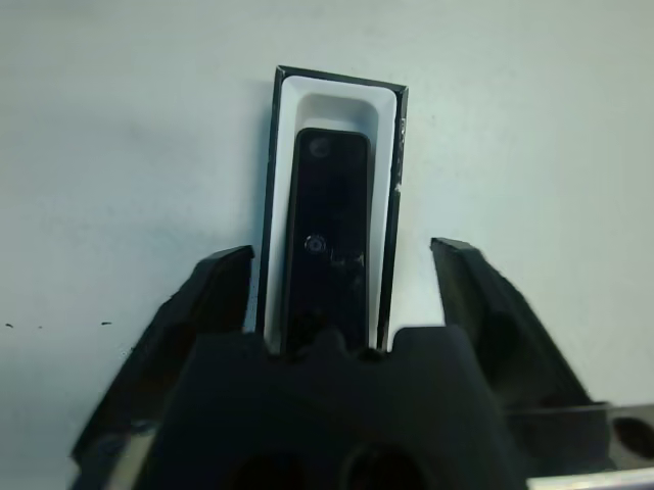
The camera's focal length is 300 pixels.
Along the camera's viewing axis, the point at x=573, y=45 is 14.8 cm out.
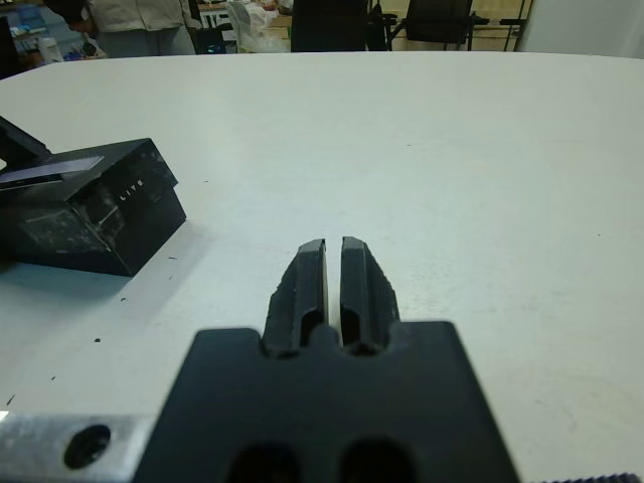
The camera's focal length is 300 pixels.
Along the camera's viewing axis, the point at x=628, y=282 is 12.0 cm out.
